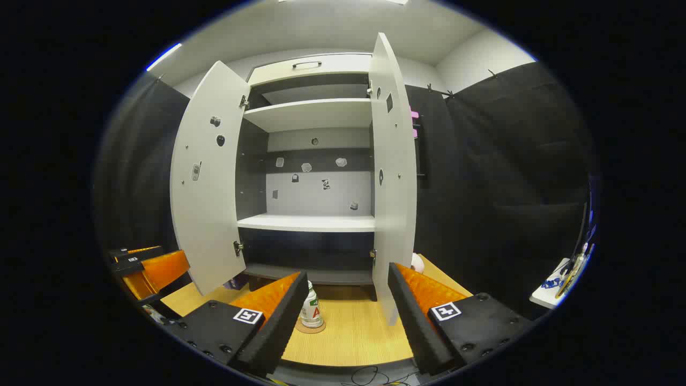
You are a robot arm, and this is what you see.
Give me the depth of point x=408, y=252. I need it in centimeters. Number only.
26.6
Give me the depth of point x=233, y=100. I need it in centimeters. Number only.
39.9
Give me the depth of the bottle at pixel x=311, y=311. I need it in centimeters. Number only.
39.1
